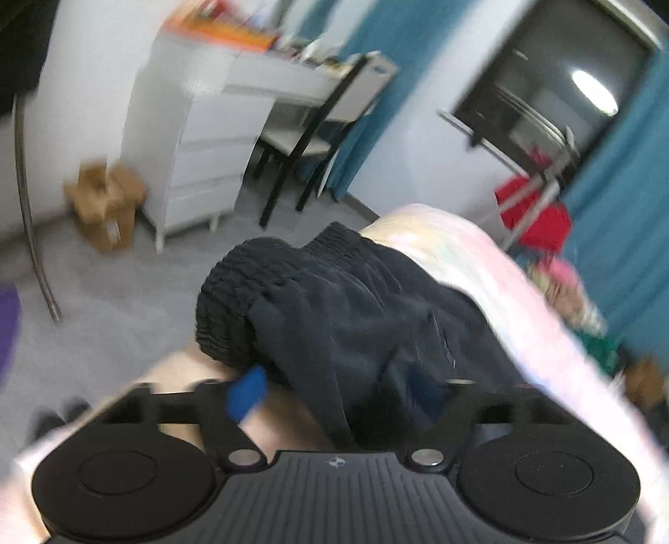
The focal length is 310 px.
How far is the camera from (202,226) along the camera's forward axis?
1.385 m

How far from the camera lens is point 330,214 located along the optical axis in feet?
6.573

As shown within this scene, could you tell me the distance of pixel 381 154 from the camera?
2000 millimetres

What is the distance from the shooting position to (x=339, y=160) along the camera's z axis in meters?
2.044

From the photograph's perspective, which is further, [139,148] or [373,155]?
[373,155]

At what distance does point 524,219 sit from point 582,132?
0.984 meters

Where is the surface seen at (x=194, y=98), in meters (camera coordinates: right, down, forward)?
(-0.433, -0.602, 0.777)

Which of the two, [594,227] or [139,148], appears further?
[594,227]

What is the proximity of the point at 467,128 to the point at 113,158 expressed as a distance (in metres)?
1.954

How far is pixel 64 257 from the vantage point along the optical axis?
0.908 meters

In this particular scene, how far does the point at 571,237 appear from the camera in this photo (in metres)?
1.420

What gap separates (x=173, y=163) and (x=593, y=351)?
2.002 metres

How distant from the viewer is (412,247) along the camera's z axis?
0.561 metres

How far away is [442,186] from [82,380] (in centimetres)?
211.6

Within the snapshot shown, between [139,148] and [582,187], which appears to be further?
[582,187]

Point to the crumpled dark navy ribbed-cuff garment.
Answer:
[356, 318]

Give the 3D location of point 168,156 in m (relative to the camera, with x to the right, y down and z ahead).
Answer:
(-0.563, -0.464, 0.900)

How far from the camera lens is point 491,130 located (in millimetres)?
1628
